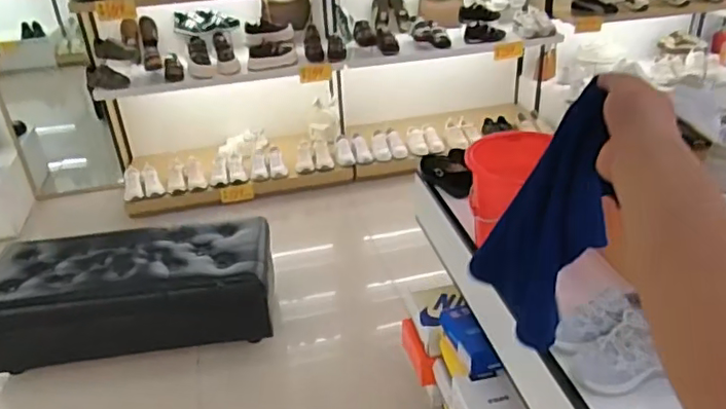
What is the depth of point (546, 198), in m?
0.580
